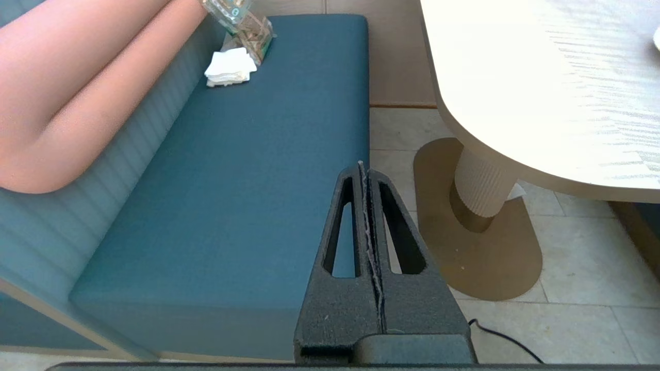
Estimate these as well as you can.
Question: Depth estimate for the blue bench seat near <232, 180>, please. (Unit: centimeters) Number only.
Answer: 75.2

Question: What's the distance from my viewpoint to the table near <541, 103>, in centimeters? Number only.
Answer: 41.5

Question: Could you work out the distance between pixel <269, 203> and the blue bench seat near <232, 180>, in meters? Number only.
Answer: 0.116

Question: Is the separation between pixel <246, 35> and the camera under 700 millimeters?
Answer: No

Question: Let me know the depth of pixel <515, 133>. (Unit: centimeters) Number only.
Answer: 38.0

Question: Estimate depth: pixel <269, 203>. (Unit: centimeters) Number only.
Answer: 70.3

